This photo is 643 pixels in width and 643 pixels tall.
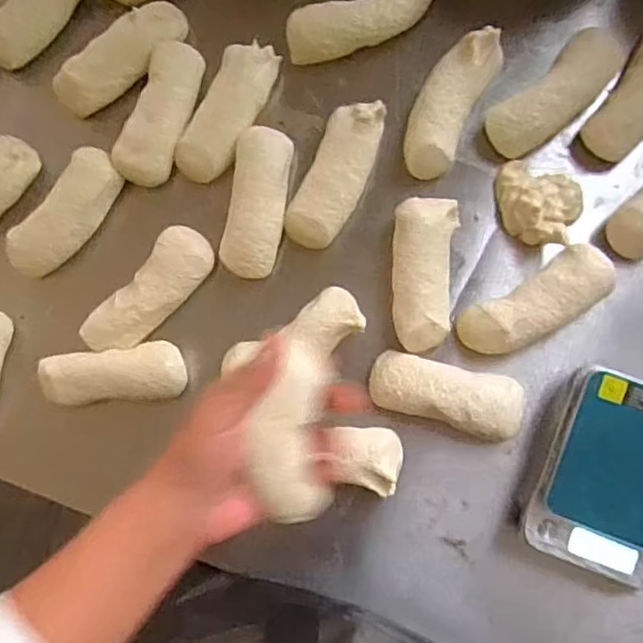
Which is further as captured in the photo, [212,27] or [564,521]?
[212,27]

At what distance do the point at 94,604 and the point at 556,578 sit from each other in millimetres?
317

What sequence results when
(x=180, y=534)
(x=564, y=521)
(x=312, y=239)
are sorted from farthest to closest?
(x=312, y=239) > (x=564, y=521) > (x=180, y=534)

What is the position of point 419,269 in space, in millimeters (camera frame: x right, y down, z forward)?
(69, -37, 433)

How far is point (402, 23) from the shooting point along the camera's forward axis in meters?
0.457

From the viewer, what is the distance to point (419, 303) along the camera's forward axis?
1.417 ft

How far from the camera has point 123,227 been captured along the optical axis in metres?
0.491

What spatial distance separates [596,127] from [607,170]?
0.033 m

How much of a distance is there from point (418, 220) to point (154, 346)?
21.2 centimetres

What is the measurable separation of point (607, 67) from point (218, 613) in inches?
18.93

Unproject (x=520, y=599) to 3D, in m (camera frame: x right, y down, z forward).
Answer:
(0.145, 0.203, 0.446)

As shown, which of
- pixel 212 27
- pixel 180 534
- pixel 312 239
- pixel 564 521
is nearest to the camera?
pixel 180 534

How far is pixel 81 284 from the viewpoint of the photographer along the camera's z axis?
1.622 ft

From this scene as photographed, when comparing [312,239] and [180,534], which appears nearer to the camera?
[180,534]

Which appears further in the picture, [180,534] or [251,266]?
[251,266]

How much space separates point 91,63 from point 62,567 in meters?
0.359

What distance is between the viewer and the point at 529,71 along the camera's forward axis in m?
0.465

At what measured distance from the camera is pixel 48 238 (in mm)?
466

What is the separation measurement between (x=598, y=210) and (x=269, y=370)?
28.3 cm

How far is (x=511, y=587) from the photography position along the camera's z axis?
44.9 centimetres

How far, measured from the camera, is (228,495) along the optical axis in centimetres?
32.8

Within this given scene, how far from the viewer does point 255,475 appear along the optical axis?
33.1 centimetres

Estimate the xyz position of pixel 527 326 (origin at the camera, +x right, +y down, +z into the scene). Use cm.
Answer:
(14.1, 0.3, 42.0)
